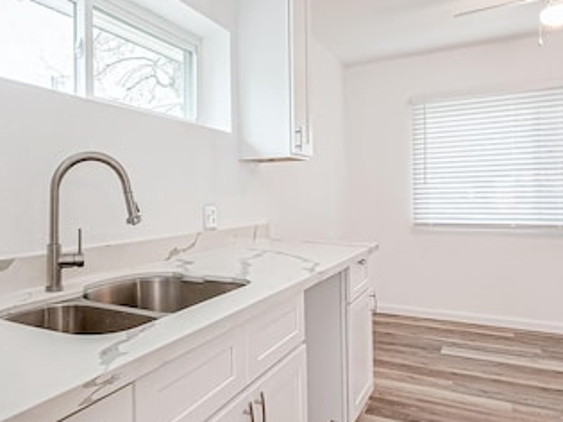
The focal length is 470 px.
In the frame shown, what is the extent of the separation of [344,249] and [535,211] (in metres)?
2.51

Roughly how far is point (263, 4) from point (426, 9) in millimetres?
1403

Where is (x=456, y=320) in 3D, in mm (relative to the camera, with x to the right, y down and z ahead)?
(1432, 942, 4538)

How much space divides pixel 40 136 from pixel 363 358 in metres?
1.93

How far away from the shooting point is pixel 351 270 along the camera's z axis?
7.73 ft

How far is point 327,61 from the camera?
430cm

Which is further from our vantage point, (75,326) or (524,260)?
(524,260)

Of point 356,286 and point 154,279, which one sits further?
point 356,286

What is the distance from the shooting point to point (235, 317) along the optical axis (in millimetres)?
1117

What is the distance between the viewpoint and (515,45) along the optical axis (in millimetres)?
4305

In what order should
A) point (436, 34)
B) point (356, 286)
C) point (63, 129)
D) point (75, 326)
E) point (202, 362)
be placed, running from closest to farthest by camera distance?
point (202, 362), point (75, 326), point (63, 129), point (356, 286), point (436, 34)

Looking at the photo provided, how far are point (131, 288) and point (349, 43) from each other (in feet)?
10.6

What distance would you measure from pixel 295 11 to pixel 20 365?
2.33 metres

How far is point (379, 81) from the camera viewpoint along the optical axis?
4693 millimetres

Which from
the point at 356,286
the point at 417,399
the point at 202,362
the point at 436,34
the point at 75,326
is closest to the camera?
the point at 202,362

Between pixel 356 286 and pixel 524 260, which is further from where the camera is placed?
pixel 524 260

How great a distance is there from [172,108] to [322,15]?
63.0 inches

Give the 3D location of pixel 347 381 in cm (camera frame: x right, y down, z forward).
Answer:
(27, 77, 228)

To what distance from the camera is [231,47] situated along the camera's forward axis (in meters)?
2.55

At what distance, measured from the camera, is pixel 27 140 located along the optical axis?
1.29 m

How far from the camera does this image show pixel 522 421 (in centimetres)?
271

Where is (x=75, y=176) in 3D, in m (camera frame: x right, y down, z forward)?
(-0.70, -0.12, 1.48)

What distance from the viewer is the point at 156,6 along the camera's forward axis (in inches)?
81.0
